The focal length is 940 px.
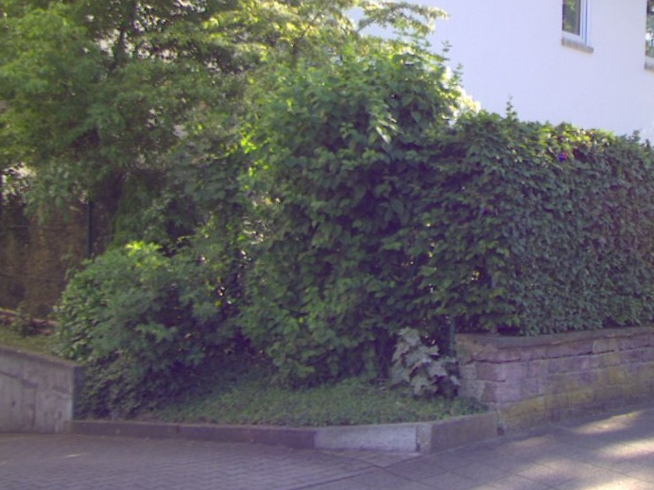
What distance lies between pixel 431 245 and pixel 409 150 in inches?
28.6

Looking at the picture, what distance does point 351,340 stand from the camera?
7725 millimetres

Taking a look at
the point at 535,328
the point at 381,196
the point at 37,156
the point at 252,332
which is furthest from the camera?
the point at 37,156

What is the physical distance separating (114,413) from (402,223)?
10.9 feet

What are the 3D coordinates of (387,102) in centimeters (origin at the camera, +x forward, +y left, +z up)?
(731, -48, 107)

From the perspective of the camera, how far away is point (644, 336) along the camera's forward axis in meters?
8.16

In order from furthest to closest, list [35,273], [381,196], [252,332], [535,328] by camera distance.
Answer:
[35,273]
[252,332]
[381,196]
[535,328]

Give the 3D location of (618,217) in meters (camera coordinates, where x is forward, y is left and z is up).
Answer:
(7.59, -2.41, 0.22)

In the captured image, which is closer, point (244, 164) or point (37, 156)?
point (244, 164)

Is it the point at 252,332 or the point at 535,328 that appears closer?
the point at 535,328

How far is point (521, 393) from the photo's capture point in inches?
277

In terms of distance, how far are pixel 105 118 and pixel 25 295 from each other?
17.3 feet

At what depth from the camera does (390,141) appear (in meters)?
7.12

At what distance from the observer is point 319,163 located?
7463 millimetres

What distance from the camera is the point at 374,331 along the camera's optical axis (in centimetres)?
763

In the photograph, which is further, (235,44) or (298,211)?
(235,44)

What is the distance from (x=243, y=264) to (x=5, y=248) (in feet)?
19.5

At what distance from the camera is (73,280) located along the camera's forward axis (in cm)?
1003

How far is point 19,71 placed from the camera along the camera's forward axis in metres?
9.69

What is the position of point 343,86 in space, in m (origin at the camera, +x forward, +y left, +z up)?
(7.79, -0.14, 1.27)

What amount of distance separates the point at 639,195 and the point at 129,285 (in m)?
4.35

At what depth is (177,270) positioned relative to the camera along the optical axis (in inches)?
337

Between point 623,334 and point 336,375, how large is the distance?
250 centimetres
